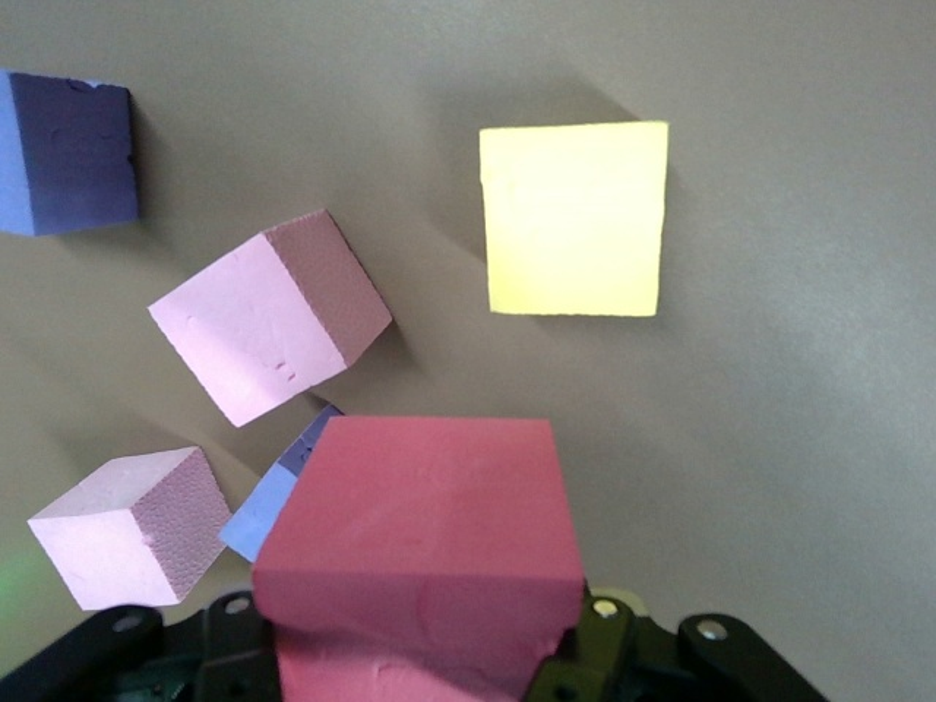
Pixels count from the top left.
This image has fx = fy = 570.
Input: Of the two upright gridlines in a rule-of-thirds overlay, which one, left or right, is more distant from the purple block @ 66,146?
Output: right
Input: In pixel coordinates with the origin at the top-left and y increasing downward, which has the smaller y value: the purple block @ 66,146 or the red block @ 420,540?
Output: the purple block
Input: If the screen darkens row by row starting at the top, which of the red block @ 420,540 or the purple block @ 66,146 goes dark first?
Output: the purple block
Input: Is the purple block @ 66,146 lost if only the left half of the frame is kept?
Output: no
